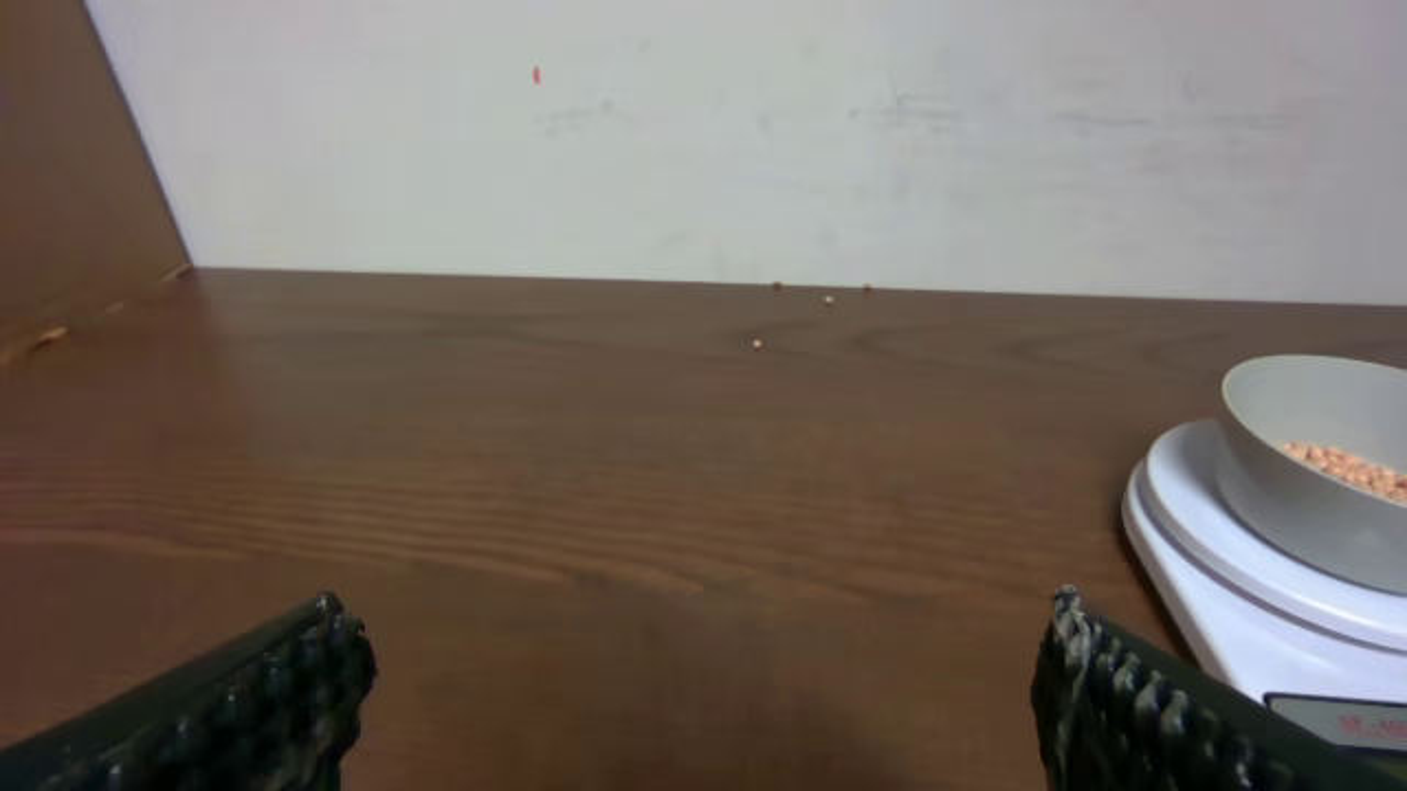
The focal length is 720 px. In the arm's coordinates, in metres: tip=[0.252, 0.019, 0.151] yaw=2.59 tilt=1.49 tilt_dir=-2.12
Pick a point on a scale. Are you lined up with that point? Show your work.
Scale: pixel (1291, 633)
Spot straight below the gripper: below the picture
Error right in the picture ~ 0.218 m
Error up in the picture ~ 0.119 m
Picture right, in the arm's axes = (cos(yaw), sin(yaw)) = (cos(2.59), sin(2.59)) = (-0.852, 0.524)
Picture up, in the arm's axes = (-sin(yaw), cos(yaw)) = (-0.524, -0.852)
Move = error right * picture right + error up * picture up = 0.218 * (-0.852, 0.524) + 0.119 * (-0.524, -0.852) = (-0.248, 0.013) m
Goal = tip + move = (0.252, 0.019) + (-0.248, 0.013) = (0.004, 0.032) m
Distance to move = sqrt((-0.248)**2 + 0.013**2) = 0.248 m
Lined up (within 0.02 m)? 0.248 >= 0.02, so no
